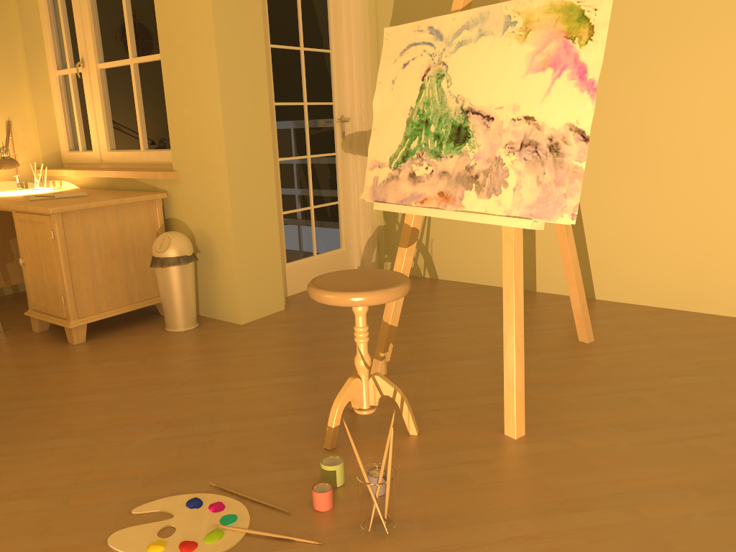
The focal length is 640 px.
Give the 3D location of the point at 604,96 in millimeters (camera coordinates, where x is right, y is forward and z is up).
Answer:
(1282, 3460, 973)

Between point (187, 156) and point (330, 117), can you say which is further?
point (330, 117)

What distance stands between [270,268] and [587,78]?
2.21 m

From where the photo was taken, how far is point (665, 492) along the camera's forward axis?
1.82 m

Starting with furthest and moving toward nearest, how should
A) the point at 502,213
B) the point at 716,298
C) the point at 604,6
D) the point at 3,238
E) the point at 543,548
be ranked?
the point at 3,238 > the point at 716,298 > the point at 502,213 > the point at 604,6 > the point at 543,548

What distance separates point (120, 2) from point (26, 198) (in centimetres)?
130

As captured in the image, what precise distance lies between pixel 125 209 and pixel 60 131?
1456 millimetres

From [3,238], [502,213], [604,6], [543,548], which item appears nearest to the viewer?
[543,548]

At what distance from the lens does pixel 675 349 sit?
289 centimetres

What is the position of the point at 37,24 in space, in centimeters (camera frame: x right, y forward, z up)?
(-226, 436, 172)

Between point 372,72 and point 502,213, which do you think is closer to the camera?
point 502,213

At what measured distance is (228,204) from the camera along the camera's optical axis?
3389 mm

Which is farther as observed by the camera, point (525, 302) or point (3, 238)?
point (3, 238)

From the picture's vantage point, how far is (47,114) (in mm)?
4475

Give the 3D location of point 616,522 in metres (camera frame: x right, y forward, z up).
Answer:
(0.66, 1.69, -0.66)

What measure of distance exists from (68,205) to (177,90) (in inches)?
32.9

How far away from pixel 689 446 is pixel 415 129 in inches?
57.8

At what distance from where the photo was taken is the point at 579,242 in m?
3.71

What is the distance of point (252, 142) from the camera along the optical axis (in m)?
3.45

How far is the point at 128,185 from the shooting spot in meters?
3.91

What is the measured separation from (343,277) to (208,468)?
30.3 inches

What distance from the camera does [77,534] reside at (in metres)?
1.74

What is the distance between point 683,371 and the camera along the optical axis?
2.64m
